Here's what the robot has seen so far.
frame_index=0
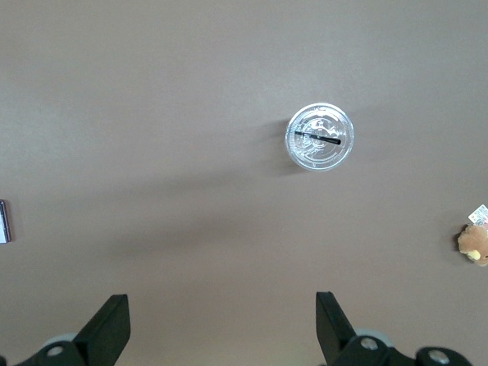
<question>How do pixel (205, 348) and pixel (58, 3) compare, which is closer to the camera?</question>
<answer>Pixel (58, 3).</answer>
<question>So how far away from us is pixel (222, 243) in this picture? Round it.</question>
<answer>63cm.</answer>
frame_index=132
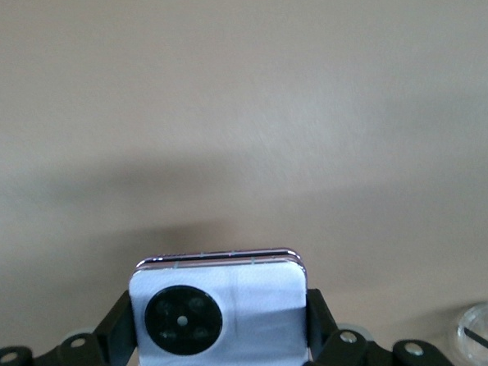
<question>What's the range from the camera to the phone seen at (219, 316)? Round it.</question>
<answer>13cm.</answer>
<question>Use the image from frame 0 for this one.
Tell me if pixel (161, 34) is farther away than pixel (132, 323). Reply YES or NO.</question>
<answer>NO.</answer>
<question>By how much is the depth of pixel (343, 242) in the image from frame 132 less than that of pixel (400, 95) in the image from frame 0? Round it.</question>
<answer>30cm.</answer>
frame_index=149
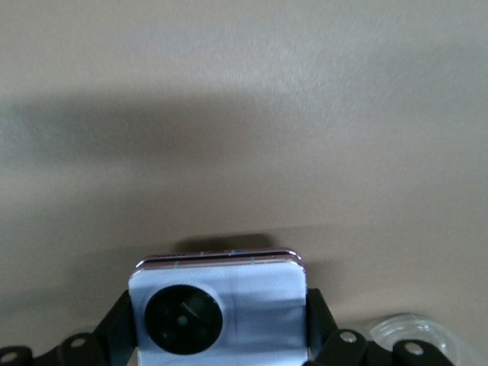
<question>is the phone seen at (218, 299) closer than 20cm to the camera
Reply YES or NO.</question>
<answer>YES.</answer>
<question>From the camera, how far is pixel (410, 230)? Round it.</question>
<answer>17cm.</answer>
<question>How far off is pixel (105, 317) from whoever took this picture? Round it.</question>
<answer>13cm.</answer>
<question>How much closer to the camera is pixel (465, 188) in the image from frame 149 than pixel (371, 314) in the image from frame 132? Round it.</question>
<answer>12cm.</answer>
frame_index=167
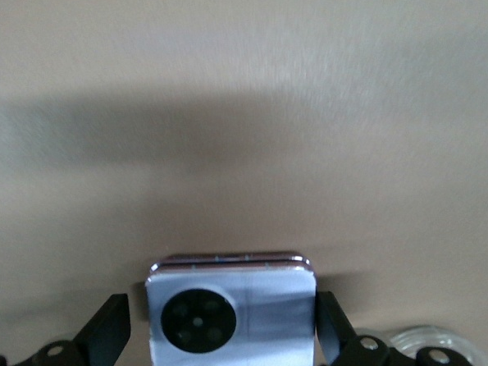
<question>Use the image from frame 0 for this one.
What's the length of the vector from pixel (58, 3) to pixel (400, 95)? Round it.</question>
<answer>64cm.</answer>
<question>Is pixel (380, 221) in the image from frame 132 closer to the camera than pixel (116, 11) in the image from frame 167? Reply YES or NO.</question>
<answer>NO.</answer>
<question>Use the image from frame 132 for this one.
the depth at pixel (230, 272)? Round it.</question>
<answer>13cm.</answer>
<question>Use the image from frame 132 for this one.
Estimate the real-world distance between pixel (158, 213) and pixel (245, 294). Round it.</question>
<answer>15cm.</answer>
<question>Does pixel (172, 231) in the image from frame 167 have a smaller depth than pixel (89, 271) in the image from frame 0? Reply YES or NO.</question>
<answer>YES.</answer>
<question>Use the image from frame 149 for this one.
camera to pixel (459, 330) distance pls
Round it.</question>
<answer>19cm.</answer>
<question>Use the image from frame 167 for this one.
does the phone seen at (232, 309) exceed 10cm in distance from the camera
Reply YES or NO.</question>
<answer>YES.</answer>
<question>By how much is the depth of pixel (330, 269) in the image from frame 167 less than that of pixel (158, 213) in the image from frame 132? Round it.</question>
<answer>11cm.</answer>
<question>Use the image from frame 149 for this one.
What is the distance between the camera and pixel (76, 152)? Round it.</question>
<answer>15cm.</answer>
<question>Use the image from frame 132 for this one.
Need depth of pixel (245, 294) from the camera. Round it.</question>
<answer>13cm.</answer>
